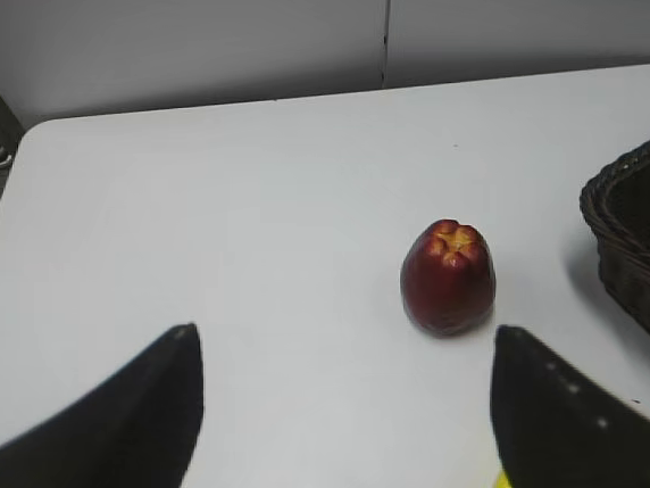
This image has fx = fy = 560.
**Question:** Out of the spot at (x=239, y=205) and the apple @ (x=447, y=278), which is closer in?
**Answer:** apple @ (x=447, y=278)

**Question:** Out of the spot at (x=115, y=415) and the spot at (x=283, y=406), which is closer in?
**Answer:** spot at (x=115, y=415)

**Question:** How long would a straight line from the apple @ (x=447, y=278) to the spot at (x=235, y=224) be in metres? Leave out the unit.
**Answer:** 0.207

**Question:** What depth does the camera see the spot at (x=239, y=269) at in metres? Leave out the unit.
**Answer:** 0.481

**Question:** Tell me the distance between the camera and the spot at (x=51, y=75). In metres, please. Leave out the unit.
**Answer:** 0.547

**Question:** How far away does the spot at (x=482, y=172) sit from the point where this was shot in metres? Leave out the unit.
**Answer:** 0.521

